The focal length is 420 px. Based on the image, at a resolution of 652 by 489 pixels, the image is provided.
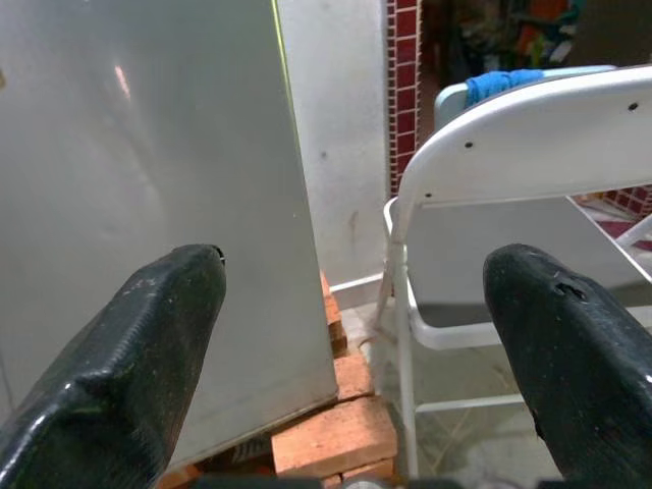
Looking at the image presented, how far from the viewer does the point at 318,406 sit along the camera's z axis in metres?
0.76

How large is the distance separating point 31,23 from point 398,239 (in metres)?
0.43

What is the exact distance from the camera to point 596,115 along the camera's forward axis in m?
0.37

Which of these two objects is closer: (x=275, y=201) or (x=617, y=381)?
(x=617, y=381)

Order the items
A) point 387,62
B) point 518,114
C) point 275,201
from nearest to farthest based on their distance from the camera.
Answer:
point 518,114, point 275,201, point 387,62

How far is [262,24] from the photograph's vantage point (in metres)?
0.37

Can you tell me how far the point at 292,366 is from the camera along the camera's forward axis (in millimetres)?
648

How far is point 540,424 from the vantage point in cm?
8.1

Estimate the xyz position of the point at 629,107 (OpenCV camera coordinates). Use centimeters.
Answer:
(26.9, -12.2, 36.9)

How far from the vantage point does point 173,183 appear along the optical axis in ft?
1.37

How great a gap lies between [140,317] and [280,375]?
0.61m

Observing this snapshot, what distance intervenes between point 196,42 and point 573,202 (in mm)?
746

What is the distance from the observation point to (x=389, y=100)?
89.9 centimetres

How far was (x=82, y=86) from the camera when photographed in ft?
1.13

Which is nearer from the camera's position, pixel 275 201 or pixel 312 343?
pixel 275 201

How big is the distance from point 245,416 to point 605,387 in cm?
67.6

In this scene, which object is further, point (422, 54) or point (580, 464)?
point (422, 54)

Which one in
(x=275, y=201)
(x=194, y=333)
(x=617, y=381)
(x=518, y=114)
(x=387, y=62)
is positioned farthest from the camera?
(x=387, y=62)

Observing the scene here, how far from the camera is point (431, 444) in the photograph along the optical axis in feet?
2.86

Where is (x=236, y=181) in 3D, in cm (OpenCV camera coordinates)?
(-9.7, -6.6, 44.2)

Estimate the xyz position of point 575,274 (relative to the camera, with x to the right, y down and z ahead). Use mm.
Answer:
(46, 6, 77)

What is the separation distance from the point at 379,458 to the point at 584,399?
0.73 metres

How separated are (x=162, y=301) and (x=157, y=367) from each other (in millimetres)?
11
